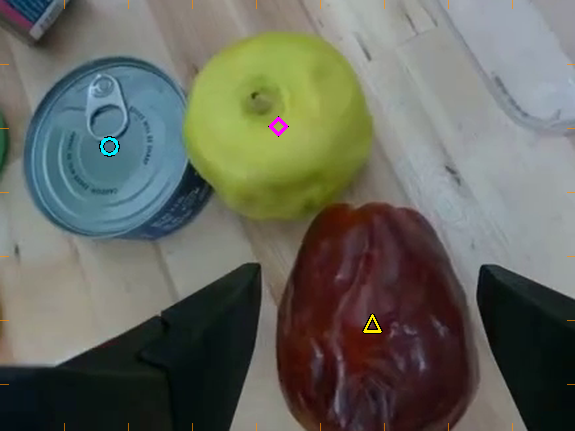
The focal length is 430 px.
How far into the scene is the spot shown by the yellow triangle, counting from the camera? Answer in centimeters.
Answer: ~12.4 centimeters
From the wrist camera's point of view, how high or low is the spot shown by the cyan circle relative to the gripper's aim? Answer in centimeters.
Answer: up 1.2 centimeters
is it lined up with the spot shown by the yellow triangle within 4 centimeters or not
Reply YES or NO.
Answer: YES
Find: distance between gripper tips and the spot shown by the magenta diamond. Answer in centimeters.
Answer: ~6.9 centimeters
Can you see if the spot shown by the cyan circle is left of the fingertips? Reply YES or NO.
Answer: YES
